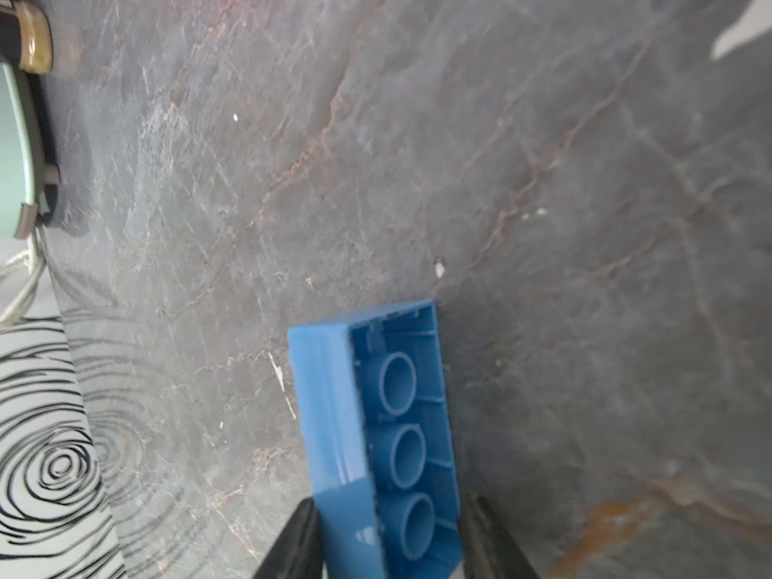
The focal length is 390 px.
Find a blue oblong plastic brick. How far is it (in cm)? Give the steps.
Pixel: (377, 431)
Edge pixels: (312, 485), (455, 466)
Span in pixels = √((455 − 312)² + (485 − 466)²) = 144 px
Actual span ≈ 3.4 cm
Distance = focal length × actual span ÷ span in pixels = 390 × 3.4 ÷ 144 = 9.2 cm
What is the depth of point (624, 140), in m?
0.068
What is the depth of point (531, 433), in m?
0.086
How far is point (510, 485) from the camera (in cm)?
9.2
